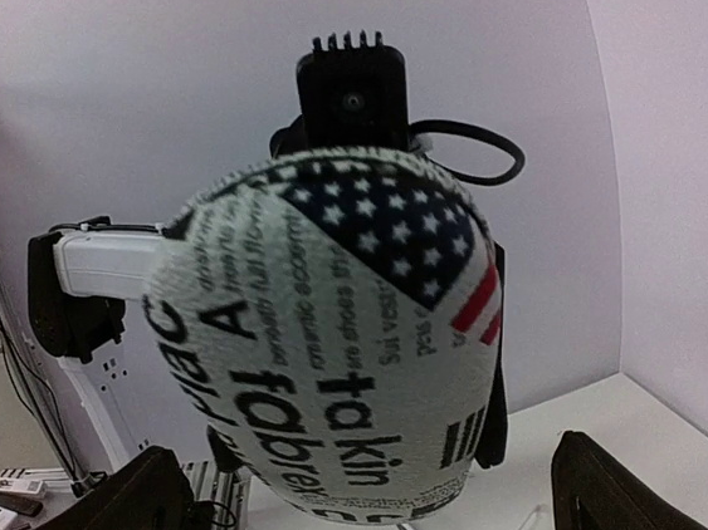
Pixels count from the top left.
Estimate how far the point at (122, 502) lies from the point at (403, 37) in the physical scene. A rough figure will do. Answer in a sentence. In the real scene, the point at (403, 37) and the point at (122, 502) are separated by 25 inches, point to point.
For this image, determine the depth of the point at (122, 502). A rough figure will do. Answer in a sentence. The point at (122, 502) sits 3 inches from the camera.
Where along the depth axis is the point at (367, 480), counting from the camera? A rough figure will do. Answer in a sentence. The distance between the lens and the point at (367, 480) is 3 inches.
which is nearer, the point at (37, 96) or the point at (669, 490)
Answer in a sentence. Measured from the camera, the closer of the point at (37, 96) and the point at (669, 490) is the point at (669, 490).
What's the depth of the point at (22, 86) in this frame? A rough figure will do. Answer in a sentence. The distance from the camera to the point at (22, 86) is 19 inches.
What's the distance from my viewpoint to the point at (649, 411)? A rough figure will do. Answer in a sentence. From the lens, the point at (649, 411) is about 23 inches away.
